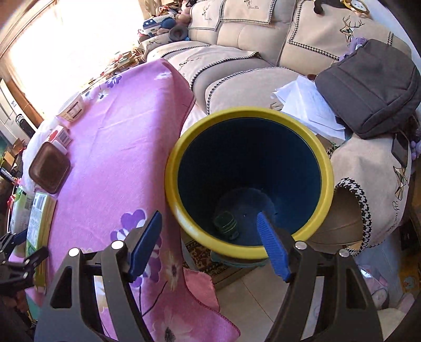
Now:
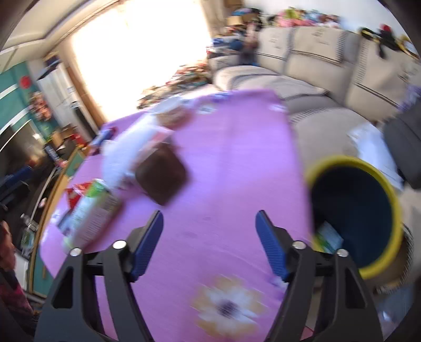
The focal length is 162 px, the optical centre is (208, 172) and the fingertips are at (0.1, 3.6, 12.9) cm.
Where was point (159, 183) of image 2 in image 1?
[51, 176]
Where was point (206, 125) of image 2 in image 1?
[96, 112]
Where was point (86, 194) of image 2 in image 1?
[15, 200]
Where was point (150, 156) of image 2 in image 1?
[38, 155]
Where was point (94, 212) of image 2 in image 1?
[20, 213]
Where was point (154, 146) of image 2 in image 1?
[42, 146]
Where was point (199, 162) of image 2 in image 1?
[81, 150]
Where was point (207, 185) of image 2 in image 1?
[80, 168]
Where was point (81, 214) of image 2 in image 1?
[13, 217]
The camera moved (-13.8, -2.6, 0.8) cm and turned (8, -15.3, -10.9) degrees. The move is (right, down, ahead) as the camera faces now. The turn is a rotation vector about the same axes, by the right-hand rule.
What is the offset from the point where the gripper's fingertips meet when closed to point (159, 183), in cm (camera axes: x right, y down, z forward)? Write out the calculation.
Same point in image 1: (51, 176)
Lens distortion: too large to triangulate
Depth by eye ~ 22.2 cm
Right of the camera ~ -7.0 cm
Down from the camera ~ 1.6 cm
Offset = (right, down, depth) - fingertips = (-7.0, 1.6, 22.2) - (0.1, 3.6, 12.9) = (-7.1, -2.0, 9.3) cm
Between the fingers? no
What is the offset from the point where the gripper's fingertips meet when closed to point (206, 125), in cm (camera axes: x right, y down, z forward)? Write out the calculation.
Same point in image 1: (96, 112)
Lens distortion: too large to triangulate
Depth by eye ~ 34.2 cm
Right of the camera ~ -0.5 cm
Down from the camera ~ -10.2 cm
Offset = (right, down, depth) - fingertips = (-0.5, -10.2, 34.2) - (0.1, 3.6, 12.9) = (-0.6, -13.8, 21.3) cm
Between the fingers? no
